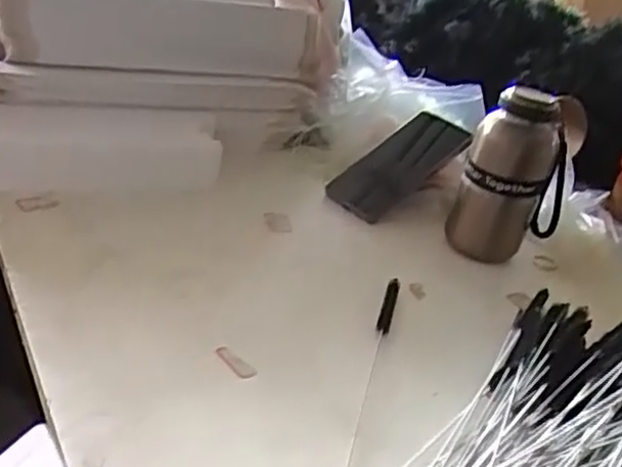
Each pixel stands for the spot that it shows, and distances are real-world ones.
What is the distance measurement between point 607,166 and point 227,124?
48.6 centimetres

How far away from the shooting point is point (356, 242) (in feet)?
2.169

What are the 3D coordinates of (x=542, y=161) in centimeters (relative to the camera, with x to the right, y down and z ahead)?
(20.6, -6.4, 64.2)

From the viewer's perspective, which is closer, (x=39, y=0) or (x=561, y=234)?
(x=561, y=234)

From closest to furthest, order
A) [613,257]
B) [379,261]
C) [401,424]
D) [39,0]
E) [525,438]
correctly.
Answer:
1. [525,438]
2. [401,424]
3. [379,261]
4. [613,257]
5. [39,0]

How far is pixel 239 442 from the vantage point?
438 millimetres

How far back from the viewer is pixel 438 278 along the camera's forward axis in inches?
25.53

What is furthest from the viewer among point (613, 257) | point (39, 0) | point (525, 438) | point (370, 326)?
point (39, 0)

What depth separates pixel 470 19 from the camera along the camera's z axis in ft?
3.148

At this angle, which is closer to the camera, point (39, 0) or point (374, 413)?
point (374, 413)

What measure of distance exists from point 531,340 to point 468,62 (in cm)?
52.5

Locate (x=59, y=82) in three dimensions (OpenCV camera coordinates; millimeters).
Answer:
(-253, -152, 702)

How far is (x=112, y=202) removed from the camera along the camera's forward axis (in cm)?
64.9

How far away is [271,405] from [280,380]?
0.089ft

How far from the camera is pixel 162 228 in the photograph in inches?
25.30

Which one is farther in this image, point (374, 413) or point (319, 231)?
point (319, 231)

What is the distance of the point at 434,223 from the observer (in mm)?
720

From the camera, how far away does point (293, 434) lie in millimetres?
454

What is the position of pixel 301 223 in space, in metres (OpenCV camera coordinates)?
(-0.009, -0.009, 0.682)

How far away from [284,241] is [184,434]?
0.259 metres

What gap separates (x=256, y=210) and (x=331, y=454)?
0.299 m

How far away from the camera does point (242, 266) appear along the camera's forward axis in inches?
24.34

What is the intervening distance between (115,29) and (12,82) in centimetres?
21.0
